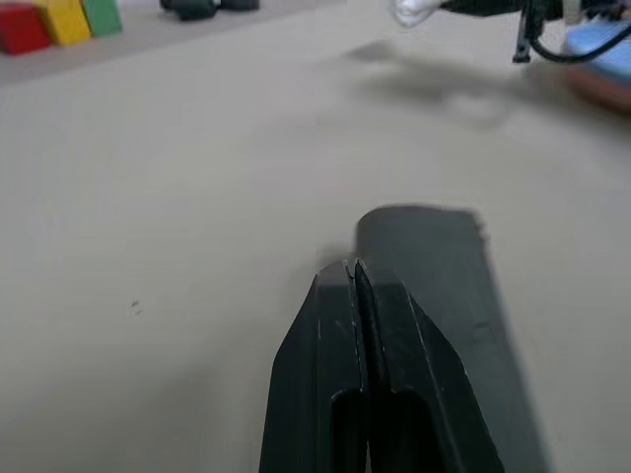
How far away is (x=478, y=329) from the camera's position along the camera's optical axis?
0.415 feet

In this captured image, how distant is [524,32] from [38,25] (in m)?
0.48

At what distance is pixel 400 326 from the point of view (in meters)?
0.07

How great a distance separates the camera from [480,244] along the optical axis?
15.6 centimetres

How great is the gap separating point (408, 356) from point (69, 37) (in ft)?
1.76

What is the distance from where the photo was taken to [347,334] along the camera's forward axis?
0.218 feet

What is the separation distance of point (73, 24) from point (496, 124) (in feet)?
1.51

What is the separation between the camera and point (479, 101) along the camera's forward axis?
0.32 metres

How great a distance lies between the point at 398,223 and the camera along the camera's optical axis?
0.520 ft

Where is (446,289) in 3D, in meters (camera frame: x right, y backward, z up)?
(0.045, -0.136, -0.018)

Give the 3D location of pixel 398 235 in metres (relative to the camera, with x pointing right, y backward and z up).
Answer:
(0.032, -0.154, 0.001)

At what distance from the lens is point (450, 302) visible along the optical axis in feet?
0.43

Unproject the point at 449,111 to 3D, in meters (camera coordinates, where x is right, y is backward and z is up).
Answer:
(0.105, -0.310, 0.101)

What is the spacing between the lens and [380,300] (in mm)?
72

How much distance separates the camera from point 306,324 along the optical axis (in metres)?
0.07

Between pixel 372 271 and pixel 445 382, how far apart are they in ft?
0.09

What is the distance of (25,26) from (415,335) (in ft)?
1.73

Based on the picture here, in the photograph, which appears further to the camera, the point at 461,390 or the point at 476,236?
the point at 476,236
